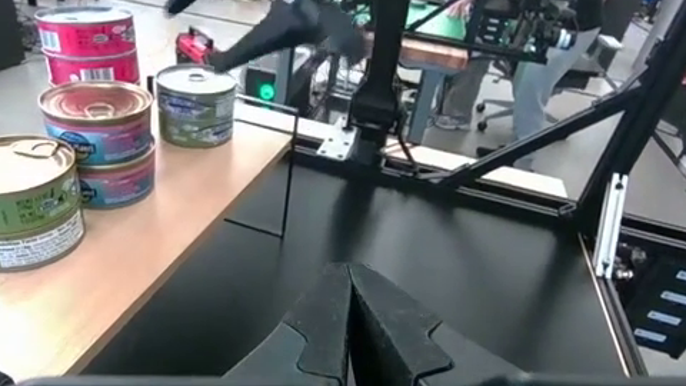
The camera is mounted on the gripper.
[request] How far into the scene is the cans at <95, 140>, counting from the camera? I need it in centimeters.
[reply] 34.1 centimeters.
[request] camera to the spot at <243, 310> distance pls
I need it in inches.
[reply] 19.9 inches.
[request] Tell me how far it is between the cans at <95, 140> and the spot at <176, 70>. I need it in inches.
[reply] 7.4 inches.
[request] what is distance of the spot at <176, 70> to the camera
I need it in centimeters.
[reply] 50.4 centimeters.
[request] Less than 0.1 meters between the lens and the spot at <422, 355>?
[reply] Yep.
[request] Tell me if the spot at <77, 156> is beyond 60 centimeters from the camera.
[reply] Nope.
